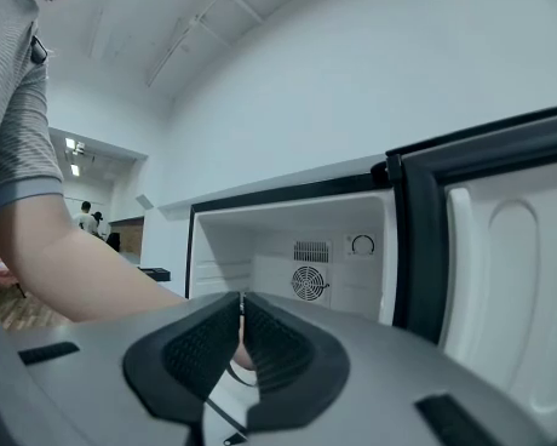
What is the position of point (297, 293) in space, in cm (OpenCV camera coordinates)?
(5.0, 17.6, 45.5)

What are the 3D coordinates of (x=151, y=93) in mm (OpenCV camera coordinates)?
(-1622, -1722, 1721)

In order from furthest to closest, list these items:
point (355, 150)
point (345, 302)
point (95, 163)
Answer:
point (95, 163) > point (355, 150) > point (345, 302)

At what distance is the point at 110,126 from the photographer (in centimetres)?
135.5

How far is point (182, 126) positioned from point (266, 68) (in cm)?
119.5

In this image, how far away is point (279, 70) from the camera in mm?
981

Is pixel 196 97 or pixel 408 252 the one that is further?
pixel 196 97

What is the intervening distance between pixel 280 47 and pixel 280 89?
1.374ft

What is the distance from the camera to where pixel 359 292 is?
1.234 ft

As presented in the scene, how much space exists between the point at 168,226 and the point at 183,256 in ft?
1.52

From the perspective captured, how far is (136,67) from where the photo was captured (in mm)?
1434

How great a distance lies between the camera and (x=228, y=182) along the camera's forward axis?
114.0cm

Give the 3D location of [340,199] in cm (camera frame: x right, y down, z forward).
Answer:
(7.4, -2.7, 21.7)

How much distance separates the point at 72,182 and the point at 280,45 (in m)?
5.56

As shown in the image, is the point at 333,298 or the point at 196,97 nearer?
the point at 333,298

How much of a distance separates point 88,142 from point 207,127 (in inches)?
57.89

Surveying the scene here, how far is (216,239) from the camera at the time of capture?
1.407ft

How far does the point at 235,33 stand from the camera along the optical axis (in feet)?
4.07

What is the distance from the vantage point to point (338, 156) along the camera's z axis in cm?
76.8

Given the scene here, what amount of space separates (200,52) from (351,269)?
2.41 m

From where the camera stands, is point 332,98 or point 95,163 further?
point 95,163

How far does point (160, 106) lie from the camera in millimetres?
1847

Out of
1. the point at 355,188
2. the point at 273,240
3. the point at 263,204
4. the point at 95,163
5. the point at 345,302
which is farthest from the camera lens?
the point at 95,163
